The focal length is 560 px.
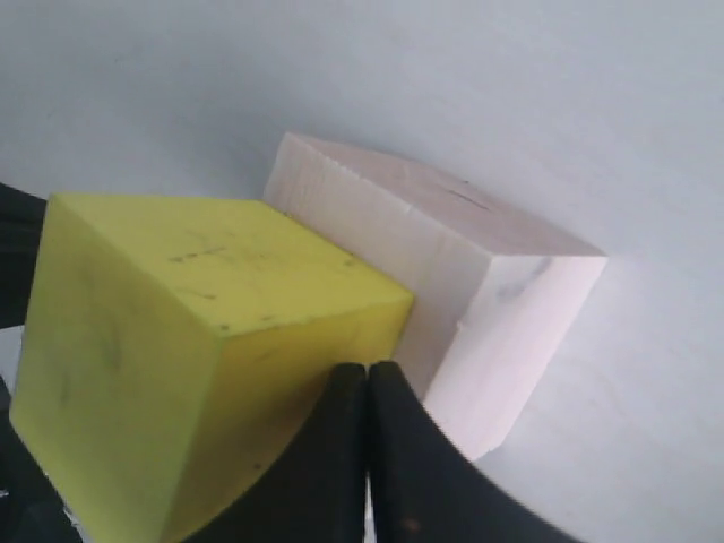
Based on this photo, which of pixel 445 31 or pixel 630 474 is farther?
pixel 445 31

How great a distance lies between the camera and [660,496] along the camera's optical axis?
0.175m

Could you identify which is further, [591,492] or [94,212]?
[591,492]

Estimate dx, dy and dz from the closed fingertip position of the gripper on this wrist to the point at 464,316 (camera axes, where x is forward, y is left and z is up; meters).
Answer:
(0.008, -0.022, 0.018)

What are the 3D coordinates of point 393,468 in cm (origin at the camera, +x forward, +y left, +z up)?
(7.7, -0.5, -3.0)

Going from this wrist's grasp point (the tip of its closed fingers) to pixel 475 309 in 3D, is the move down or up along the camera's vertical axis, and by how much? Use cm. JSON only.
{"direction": "up", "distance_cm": 2.0}

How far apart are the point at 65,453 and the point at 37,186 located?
1.474ft

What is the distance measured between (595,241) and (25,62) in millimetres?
535

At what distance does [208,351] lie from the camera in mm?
91

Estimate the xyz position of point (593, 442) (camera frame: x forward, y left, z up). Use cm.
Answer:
(18.7, -7.8, -6.5)

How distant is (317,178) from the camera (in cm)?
15.9

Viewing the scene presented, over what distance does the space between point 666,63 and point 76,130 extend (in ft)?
1.380

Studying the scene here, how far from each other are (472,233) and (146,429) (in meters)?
0.083

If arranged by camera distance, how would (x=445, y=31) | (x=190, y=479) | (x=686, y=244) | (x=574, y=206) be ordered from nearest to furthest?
(x=190, y=479) → (x=686, y=244) → (x=574, y=206) → (x=445, y=31)

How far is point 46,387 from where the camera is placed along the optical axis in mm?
124

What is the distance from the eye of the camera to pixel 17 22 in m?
0.530

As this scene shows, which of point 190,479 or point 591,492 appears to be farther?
point 591,492

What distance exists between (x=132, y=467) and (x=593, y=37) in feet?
0.606

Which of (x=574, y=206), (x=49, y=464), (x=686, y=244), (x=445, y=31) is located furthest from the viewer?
(x=445, y=31)

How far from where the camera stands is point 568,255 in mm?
158

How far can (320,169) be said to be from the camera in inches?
6.22

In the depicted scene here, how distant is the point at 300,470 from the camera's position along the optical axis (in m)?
0.077

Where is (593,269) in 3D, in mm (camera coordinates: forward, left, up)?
(179, -74, -7)

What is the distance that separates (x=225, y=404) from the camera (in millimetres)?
96

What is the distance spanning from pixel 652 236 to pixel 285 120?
0.181 metres

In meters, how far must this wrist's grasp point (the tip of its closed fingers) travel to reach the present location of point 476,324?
0.034

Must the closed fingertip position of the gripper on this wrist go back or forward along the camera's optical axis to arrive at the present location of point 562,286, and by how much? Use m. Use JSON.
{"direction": "forward", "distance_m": 0.045}
